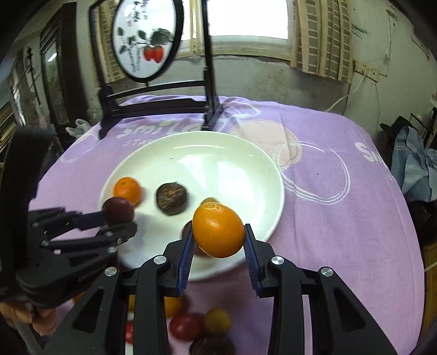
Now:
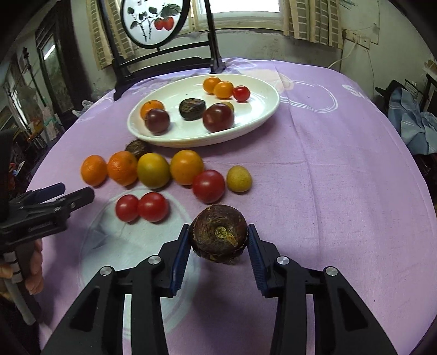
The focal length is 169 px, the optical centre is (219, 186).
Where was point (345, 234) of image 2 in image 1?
out of view
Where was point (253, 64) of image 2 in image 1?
[255, 109]
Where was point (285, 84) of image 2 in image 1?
[292, 152]
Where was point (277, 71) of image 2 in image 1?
[283, 124]
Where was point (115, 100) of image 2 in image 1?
[100, 138]
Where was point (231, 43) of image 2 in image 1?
[233, 71]
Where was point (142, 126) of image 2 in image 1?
hidden
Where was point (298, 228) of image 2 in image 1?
out of view
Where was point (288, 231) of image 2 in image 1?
out of view
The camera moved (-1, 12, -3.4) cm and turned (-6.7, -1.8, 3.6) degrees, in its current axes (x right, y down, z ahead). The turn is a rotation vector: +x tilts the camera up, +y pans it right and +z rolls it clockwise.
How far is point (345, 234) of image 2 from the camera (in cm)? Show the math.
Match in image 1: out of view, so can't triangulate
Depth ~ 12.3 cm
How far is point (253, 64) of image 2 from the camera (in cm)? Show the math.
Match in image 1: (255, 109)
Lens distortion: too large to triangulate
Depth ~ 41.2 cm
